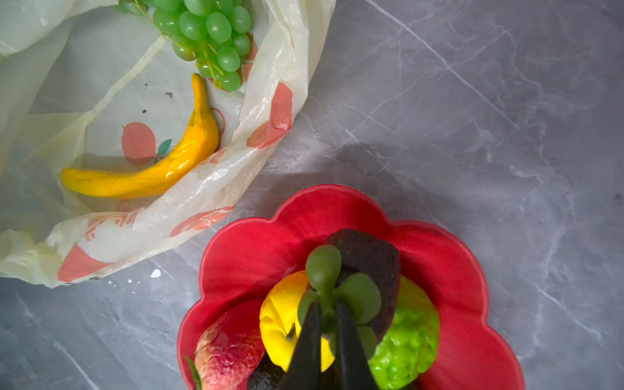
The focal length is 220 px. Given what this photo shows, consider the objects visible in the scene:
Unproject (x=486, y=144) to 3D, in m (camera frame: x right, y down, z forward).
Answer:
(0.134, -0.034, 0.182)

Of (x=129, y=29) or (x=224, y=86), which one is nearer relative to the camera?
(x=224, y=86)

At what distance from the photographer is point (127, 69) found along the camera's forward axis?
231 millimetres

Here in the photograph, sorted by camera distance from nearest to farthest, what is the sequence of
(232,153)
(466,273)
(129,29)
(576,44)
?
(232,153) → (466,273) → (576,44) → (129,29)

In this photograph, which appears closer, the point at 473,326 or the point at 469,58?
the point at 473,326

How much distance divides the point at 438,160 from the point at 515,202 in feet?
0.228

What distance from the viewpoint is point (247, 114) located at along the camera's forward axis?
154 millimetres

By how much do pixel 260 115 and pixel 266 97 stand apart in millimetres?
11

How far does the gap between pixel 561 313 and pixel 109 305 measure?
45.0 centimetres

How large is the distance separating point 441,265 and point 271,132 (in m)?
0.146

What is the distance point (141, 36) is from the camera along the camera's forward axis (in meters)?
0.226

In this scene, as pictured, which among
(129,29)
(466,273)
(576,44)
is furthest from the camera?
(129,29)

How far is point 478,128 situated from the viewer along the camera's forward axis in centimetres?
18.2

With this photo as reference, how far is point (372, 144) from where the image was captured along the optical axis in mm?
196

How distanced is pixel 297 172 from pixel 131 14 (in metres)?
0.233

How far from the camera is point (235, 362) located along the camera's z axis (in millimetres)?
161

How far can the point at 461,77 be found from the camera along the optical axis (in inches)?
7.18

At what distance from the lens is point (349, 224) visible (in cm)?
17.7

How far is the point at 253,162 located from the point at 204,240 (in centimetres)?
14.6

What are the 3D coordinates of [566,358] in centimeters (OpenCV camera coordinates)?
(20.0, 13.3, 18.1)

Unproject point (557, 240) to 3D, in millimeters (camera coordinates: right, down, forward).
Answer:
(188, 40, 178)

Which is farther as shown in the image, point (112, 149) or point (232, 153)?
point (112, 149)

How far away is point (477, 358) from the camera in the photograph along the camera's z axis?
15.7cm
